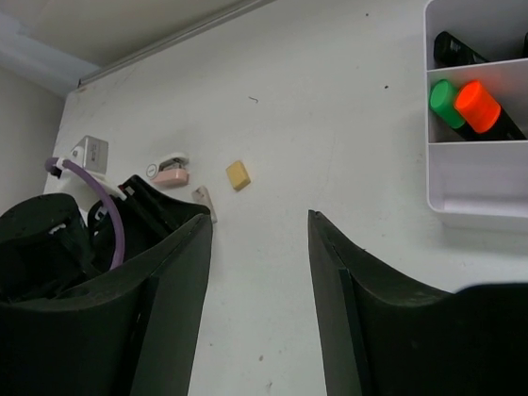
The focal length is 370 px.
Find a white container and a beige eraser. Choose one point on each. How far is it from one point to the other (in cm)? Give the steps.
White container: at (502, 186), depth ≈ 32.5 cm
Beige eraser: at (236, 172), depth ≈ 48.0 cm
Gap in the image plane ≈ 24.9 cm
Depth gap = 48.0 − 32.5 = 15.5 cm
Distance = √(gap in the image plane² + depth gap²) = √(24.9² + 15.5²) = 29.3 cm
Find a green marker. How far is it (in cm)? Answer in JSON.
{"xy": [443, 94], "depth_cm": 27.8}
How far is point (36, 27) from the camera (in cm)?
74.0
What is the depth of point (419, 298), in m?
0.066
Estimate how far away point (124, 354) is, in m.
0.064
